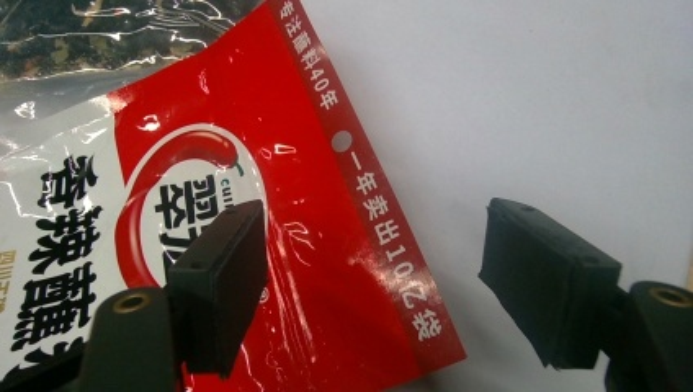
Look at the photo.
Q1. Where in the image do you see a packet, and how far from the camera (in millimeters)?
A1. (270,164), 136 mm

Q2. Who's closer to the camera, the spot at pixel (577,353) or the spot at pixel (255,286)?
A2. the spot at pixel (577,353)

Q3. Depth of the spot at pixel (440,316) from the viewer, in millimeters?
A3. 105 mm

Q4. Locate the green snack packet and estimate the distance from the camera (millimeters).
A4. can't see any green snack packet

